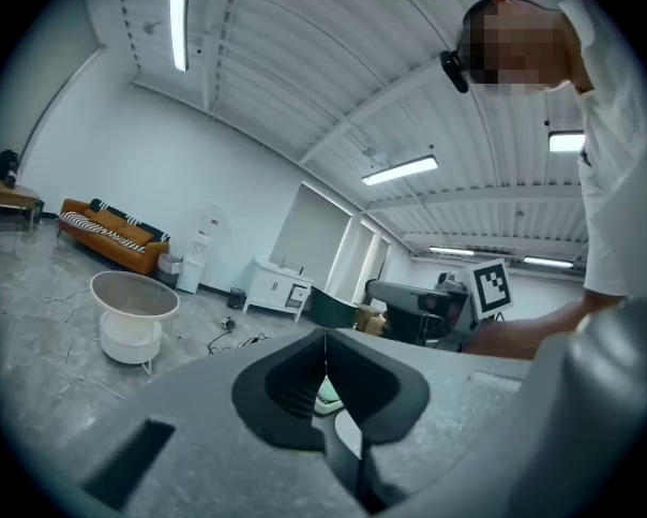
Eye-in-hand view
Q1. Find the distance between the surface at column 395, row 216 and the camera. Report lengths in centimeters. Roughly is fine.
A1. roughly 384 centimeters

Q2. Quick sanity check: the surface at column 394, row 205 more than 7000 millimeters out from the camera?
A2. no

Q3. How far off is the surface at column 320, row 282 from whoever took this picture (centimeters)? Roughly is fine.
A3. roughly 380 centimeters

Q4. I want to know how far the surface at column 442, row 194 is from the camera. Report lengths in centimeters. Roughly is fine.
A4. roughly 229 centimeters

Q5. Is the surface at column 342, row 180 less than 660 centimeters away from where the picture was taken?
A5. yes

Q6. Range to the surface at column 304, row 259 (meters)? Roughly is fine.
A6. roughly 3.45 meters

